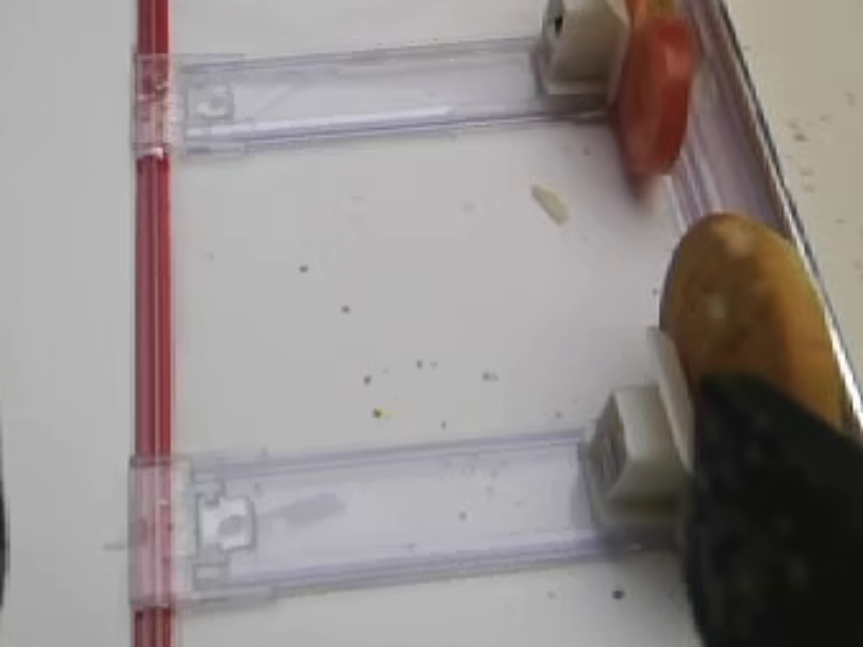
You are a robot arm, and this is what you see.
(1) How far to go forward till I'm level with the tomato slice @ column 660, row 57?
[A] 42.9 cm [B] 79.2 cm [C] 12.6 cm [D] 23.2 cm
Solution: [D]
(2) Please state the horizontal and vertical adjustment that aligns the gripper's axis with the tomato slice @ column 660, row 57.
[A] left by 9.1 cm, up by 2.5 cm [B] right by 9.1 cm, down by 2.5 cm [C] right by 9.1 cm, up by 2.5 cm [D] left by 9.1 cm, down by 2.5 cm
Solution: [B]
